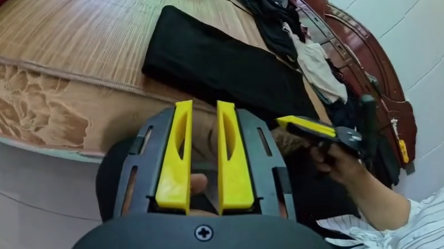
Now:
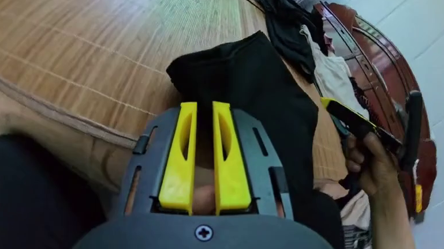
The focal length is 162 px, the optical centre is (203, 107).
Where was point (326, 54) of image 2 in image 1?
[304, 42]
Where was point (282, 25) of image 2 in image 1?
[268, 25]
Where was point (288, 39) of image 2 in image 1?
[274, 36]
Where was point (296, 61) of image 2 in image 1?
[283, 53]
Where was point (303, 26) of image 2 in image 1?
[285, 23]
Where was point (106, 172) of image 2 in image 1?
[209, 136]
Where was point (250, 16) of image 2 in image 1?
[246, 23]
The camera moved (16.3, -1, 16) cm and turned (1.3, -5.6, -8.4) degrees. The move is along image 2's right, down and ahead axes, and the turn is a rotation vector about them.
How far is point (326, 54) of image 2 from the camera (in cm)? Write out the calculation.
Match in image 1: (304, 42)
Lens distortion: too large to triangulate
Depth ≈ 110.6 cm
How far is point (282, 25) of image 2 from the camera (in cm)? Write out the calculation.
Match in image 1: (268, 25)
Lens distortion: too large to triangulate
Depth ≈ 67.2 cm
